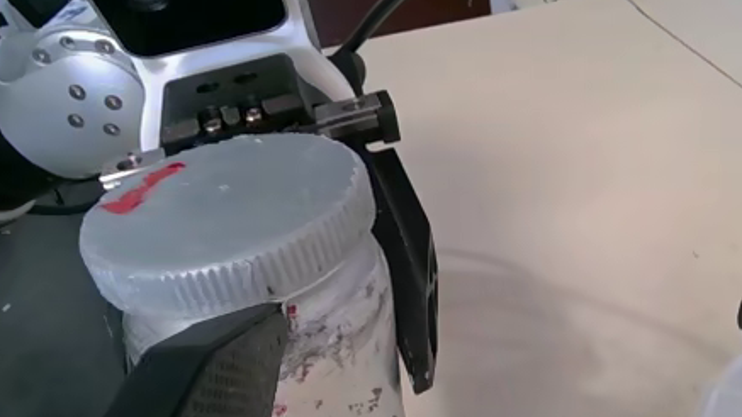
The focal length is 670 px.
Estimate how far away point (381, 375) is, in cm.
13.2
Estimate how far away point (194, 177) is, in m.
0.128
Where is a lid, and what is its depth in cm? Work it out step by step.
Pixel: (233, 226)
Edges: (85, 261), (370, 190)
Span in the image = √((370 - 85)² + (261 - 190)²) = 294 px
Real span ≈ 4.8 cm
Distance = focal length × real span / span in the image = 670 × 4.8 / 294 = 10.9 cm
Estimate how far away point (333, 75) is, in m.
0.200
